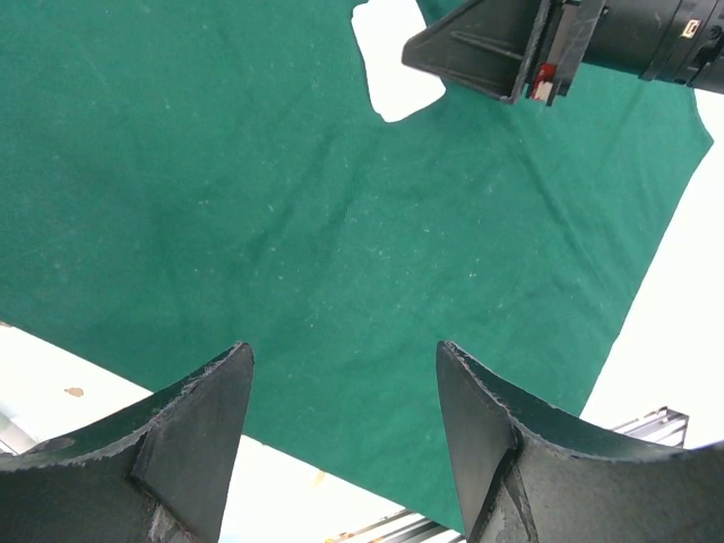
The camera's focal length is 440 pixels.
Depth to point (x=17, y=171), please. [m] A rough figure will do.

About 0.19 metres.

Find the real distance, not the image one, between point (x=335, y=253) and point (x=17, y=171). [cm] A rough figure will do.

16 centimetres or so.

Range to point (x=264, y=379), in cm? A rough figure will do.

Point (x=264, y=379) sits about 27 centimetres away.

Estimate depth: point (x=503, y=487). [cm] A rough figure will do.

I'd say 8 centimetres.

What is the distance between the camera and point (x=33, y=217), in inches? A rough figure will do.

Looks like 8 inches.

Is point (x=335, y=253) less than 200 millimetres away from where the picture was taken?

No

